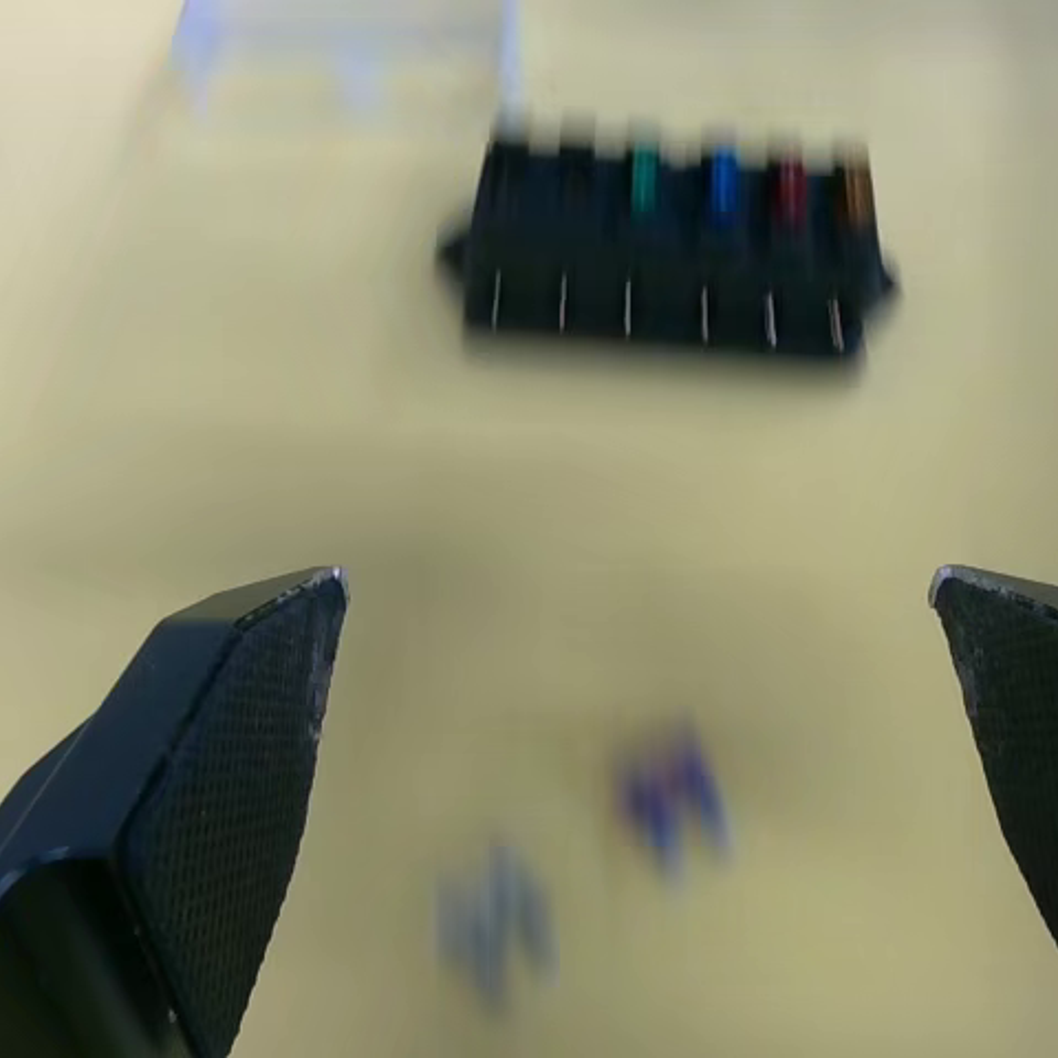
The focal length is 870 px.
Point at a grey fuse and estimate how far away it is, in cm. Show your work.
Pixel: (497, 924)
Opposite edges: (451, 964), (543, 891)
Size in pixels = sqrt((543 - 451)^2 + (964 - 891)^2) = 117 px
Actual size ≈ 1.8 cm
Depth = focal length * actual size / size in pixels = 870 * 1.8 / 117 = 13.4 cm
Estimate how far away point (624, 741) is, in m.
0.151
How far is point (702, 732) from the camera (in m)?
0.150
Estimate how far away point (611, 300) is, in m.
0.197
